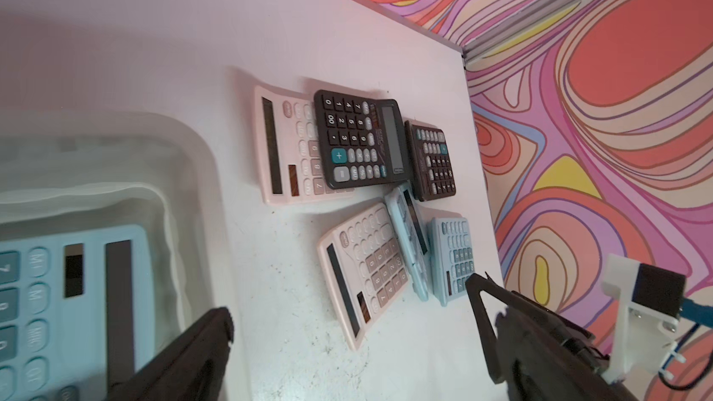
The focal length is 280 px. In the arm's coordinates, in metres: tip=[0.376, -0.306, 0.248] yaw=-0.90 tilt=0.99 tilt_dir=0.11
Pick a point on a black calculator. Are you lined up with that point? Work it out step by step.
Black calculator: pixel (361, 128)
Spot straight below the gripper: (207, 287)
Gap right in the image ~ 0.157 m
Gap up in the image ~ 0.185 m
Image right, in the arm's axes = (cos(yaw), sin(yaw)) = (cos(-0.90), sin(-0.90)) = (0.622, -0.783)
Image up, in the arm's axes = (-sin(yaw), cos(yaw)) = (0.783, 0.622)
Move = gap right * image right + gap up * image up = 0.157 * (0.622, -0.783) + 0.185 * (0.783, 0.622) = (0.243, -0.008) m
Target = tip + move = (0.376, -0.306) + (0.243, -0.008) = (0.619, -0.314) m
Distance to move = sqrt(0.243**2 + (-0.008)**2) = 0.243 m
Lined up (within 0.02 m)? 0.243 >= 0.02, so no
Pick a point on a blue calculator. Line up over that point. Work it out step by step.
Blue calculator: pixel (451, 246)
Spot straight below the gripper: (207, 287)
Gap right in the image ~ 0.349 m
Gap up in the image ~ 0.044 m
Image right, in the arm's axes = (cos(yaw), sin(yaw)) = (cos(-0.90), sin(-0.90)) = (0.622, -0.783)
Image up, in the arm's axes = (-sin(yaw), cos(yaw)) = (0.783, 0.622)
Move = gap right * image right + gap up * image up = 0.349 * (0.622, -0.783) + 0.044 * (0.783, 0.622) = (0.252, -0.246) m
Target = tip + move = (0.376, -0.306) + (0.252, -0.246) = (0.628, -0.552) m
Distance to move = sqrt(0.252**2 + (-0.246)**2) = 0.352 m
Already lined up (within 0.02 m)? 0.352 >= 0.02, so no
